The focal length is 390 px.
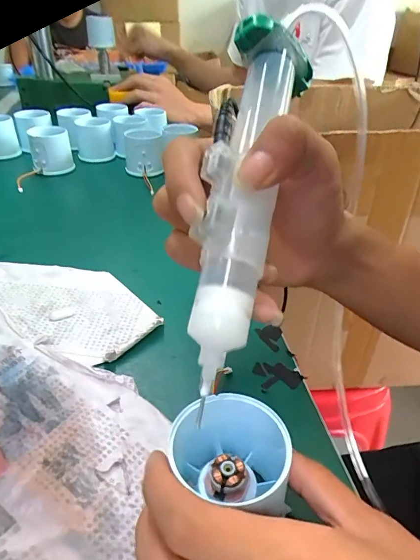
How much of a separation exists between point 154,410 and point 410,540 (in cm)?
13.8

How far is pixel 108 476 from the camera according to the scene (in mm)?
197

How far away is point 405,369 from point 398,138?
0.34 metres

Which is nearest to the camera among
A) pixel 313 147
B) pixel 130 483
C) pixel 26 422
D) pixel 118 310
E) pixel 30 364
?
pixel 313 147

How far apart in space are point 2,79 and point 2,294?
110.2 cm

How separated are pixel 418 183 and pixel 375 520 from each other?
0.35m

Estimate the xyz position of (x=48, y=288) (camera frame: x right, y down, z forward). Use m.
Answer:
(-0.135, 0.007, 0.323)

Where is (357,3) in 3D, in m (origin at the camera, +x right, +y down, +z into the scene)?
(0.242, -0.455, 0.641)

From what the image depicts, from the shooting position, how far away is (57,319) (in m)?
0.29

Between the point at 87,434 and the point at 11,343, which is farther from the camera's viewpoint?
the point at 11,343

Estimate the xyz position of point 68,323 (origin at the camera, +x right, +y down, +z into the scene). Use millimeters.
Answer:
(-107, 33, 291)

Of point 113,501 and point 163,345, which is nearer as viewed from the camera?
point 113,501

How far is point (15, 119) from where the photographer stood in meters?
0.59

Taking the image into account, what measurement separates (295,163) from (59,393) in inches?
7.49

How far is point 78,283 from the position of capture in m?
0.33

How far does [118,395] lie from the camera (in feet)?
0.77

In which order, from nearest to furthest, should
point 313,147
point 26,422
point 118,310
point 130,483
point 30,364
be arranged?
point 313,147 → point 130,483 → point 26,422 → point 30,364 → point 118,310

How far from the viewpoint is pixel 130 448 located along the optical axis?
0.683 ft

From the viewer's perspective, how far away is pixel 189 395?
0.24 metres

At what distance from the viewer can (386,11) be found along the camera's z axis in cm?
71.7

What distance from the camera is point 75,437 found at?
0.693 feet

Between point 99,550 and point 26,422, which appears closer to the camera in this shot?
point 99,550

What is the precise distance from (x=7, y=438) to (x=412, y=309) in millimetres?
274
